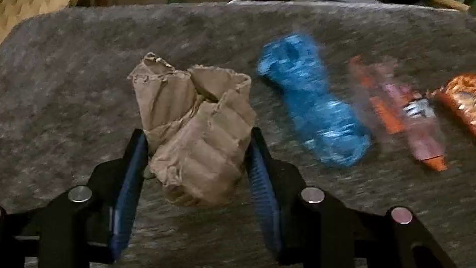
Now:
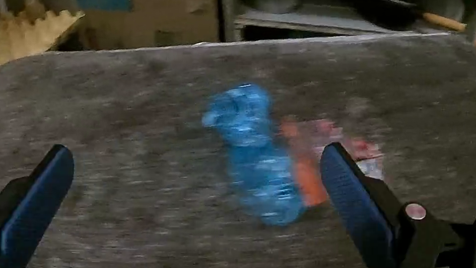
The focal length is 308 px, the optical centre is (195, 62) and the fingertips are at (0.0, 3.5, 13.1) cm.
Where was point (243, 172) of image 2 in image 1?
[305, 116]
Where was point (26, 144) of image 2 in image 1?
[61, 99]
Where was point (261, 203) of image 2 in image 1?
[326, 144]
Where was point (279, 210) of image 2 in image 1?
[345, 151]
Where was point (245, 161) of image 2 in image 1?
[306, 106]
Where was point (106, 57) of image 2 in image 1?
[139, 12]
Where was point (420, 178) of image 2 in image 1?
[450, 131]
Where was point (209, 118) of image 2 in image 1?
[263, 65]
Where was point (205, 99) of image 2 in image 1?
[253, 50]
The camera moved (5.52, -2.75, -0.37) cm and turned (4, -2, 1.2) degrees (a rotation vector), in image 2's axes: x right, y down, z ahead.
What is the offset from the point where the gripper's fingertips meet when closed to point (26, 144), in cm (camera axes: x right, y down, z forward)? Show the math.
Match in image 1: (61, 99)
Lens distortion: too large to triangulate
Estimated depth ~ 26.3 cm
Right of the camera ~ -16.7 cm
Down from the camera ~ 8.1 cm
Offset = (right, down, depth) - fingertips = (-16.7, 8.1, 26.3) - (0.0, 3.5, 13.1) = (-16.7, 4.6, 13.2) cm
If I closed now, would that point be between the fingertips? no
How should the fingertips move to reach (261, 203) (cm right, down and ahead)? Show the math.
Match in image 1: (326, 144)
Lens distortion: too large to triangulate
Estimated depth ~ 19.0 cm
Right of the camera ~ 4.5 cm
Down from the camera ~ 9.5 cm
Offset = (right, down, depth) - fingertips = (4.5, 9.5, 19.0) - (0.0, 3.5, 13.1) = (4.5, 6.0, 5.9) cm
If I closed now, would that point be between the fingertips? no
